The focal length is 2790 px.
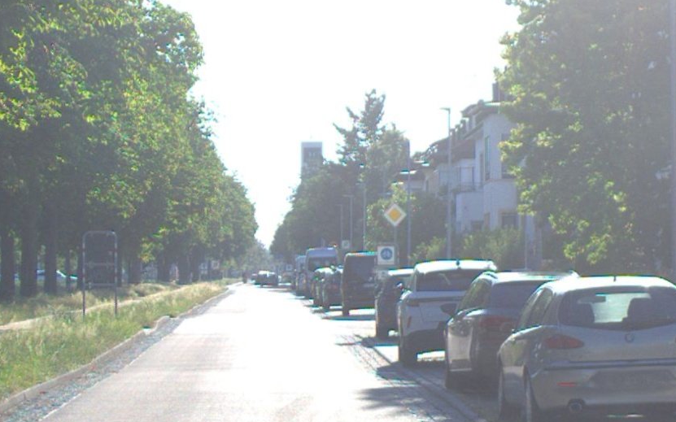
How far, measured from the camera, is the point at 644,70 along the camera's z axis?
5661cm

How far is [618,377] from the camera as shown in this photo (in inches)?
962

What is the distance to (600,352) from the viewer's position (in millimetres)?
24486

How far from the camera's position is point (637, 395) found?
24421mm

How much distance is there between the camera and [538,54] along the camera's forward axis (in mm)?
59681

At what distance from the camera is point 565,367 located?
24.7 meters

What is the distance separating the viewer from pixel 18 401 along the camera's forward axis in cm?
2875

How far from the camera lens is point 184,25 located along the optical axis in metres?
79.1
